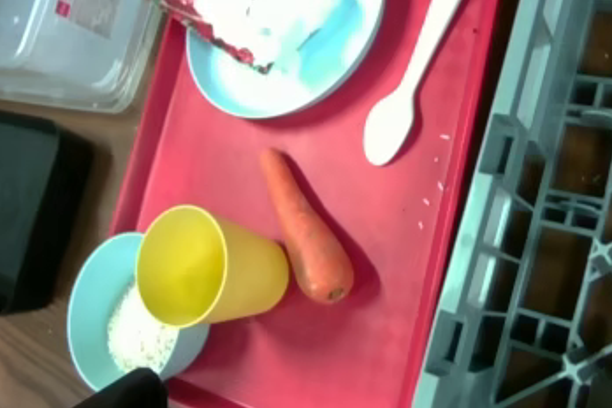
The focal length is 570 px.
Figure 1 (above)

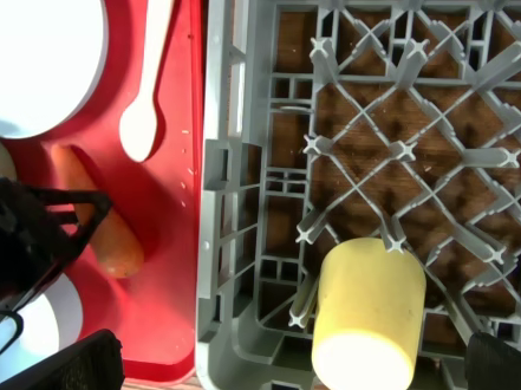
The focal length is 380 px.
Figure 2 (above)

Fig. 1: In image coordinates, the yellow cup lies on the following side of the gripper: left.
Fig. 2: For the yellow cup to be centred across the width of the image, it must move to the left.
